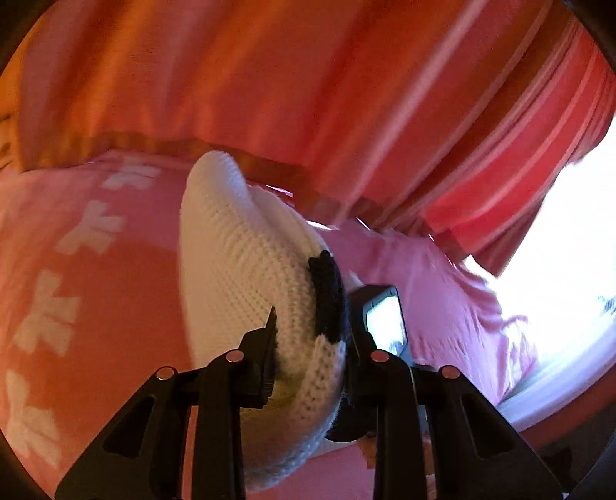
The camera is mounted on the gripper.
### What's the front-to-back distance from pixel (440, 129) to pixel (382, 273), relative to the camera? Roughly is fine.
152 mm

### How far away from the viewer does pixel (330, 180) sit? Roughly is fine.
446 mm

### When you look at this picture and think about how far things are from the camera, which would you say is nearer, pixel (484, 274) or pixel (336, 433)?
pixel (336, 433)

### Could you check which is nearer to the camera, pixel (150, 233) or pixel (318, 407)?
pixel (318, 407)

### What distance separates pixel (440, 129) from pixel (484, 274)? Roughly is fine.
734 mm

